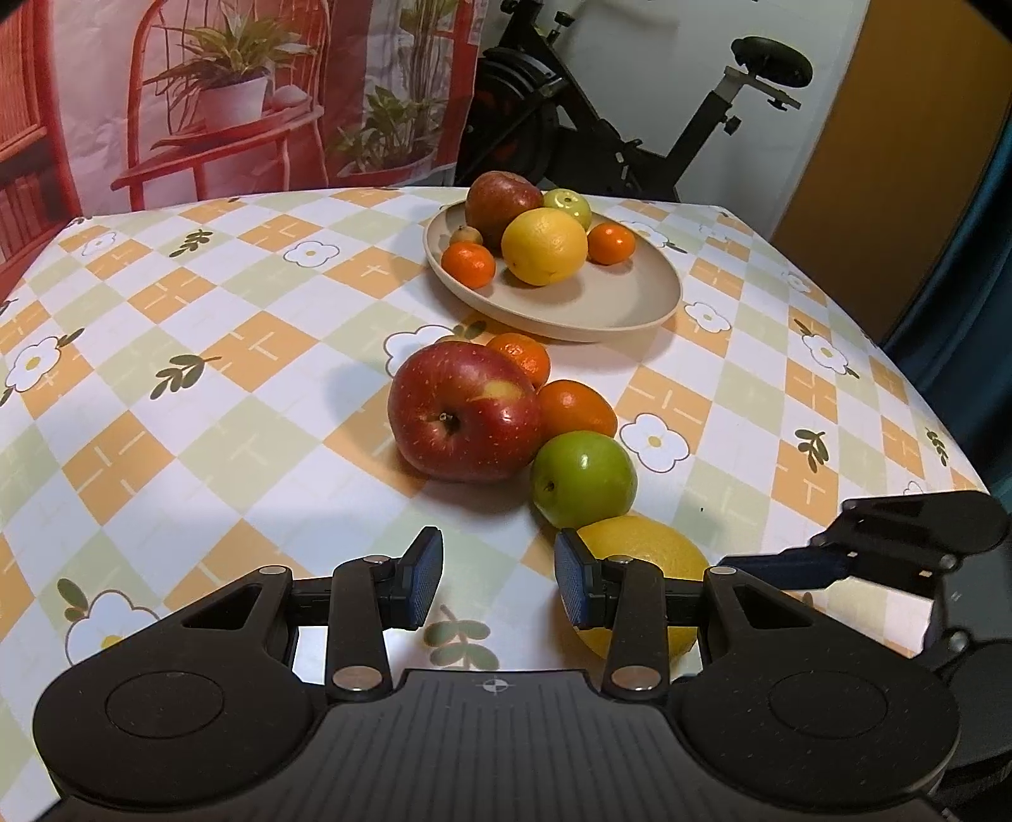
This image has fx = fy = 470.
The width of the red apple at (462, 406) is 0.065 m.
The direct distance between the yellow lemon at (546, 241) and the red apple at (462, 406) works out to 0.166 m.
The exercise bike at (514, 132) and the green apple at (581, 472) are 1.324 m apart.
